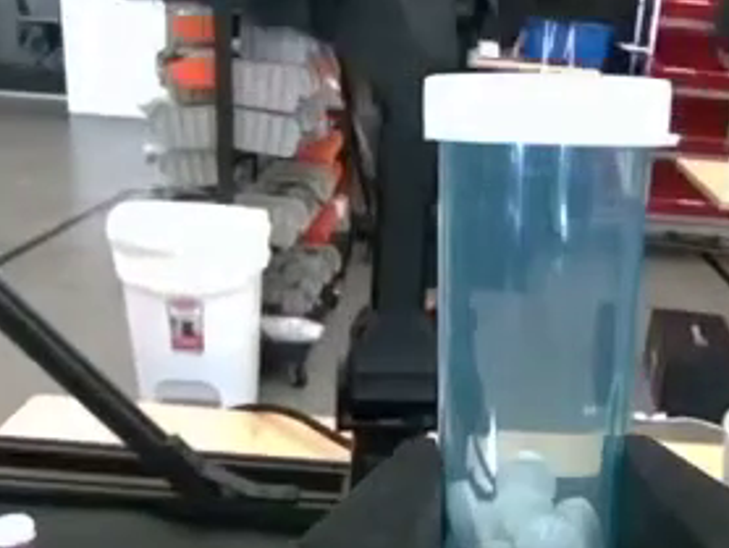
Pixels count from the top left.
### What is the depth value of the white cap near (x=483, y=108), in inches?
About 3.4 inches

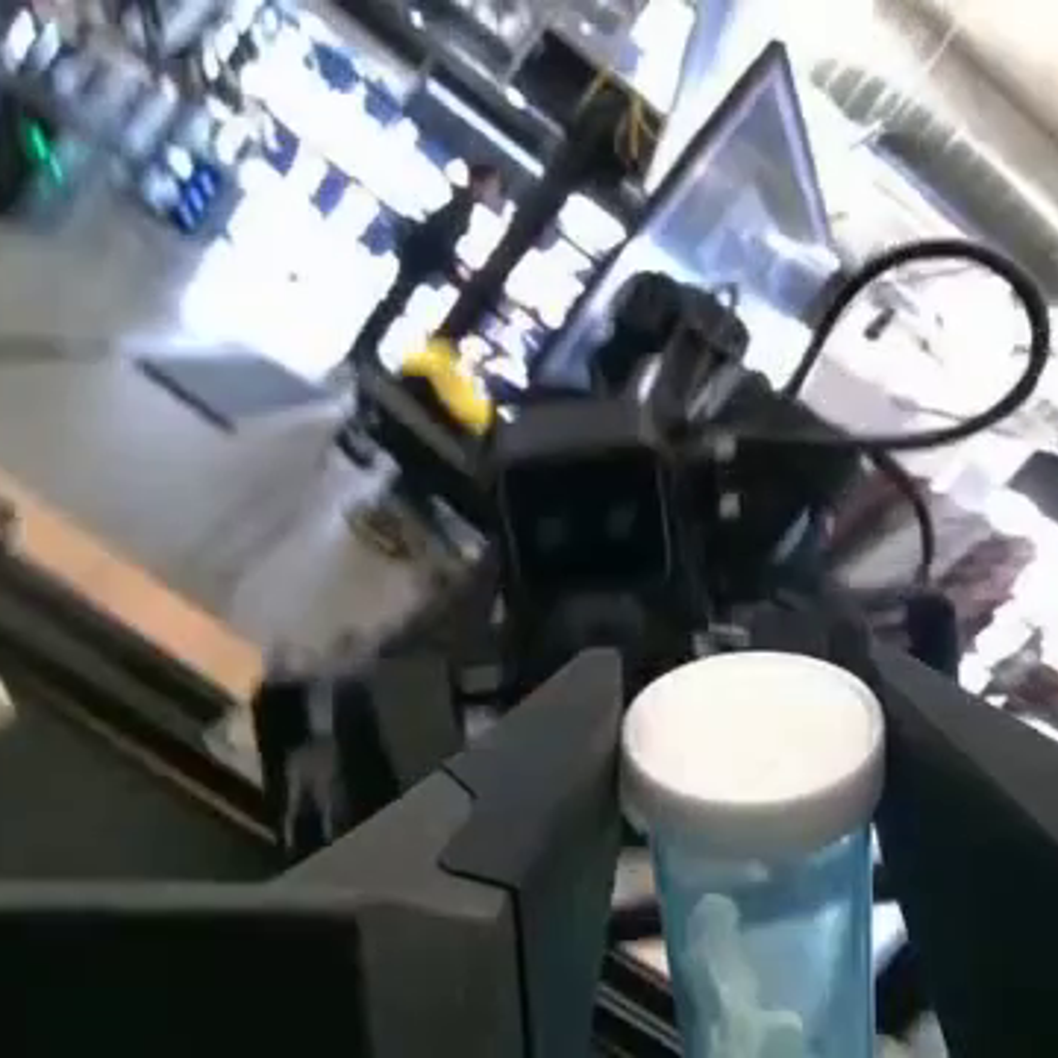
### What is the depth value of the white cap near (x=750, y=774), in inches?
About 3.5 inches

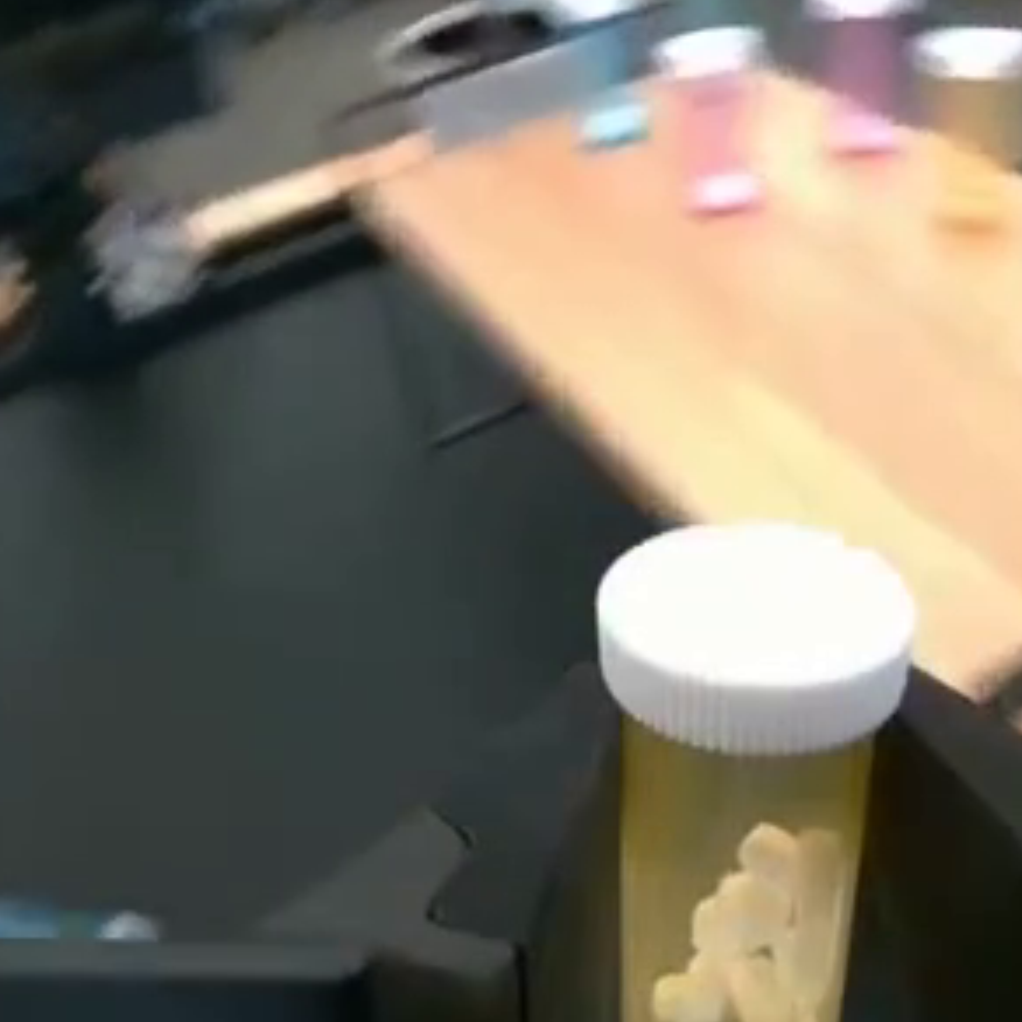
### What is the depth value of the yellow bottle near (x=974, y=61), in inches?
About 13.8 inches

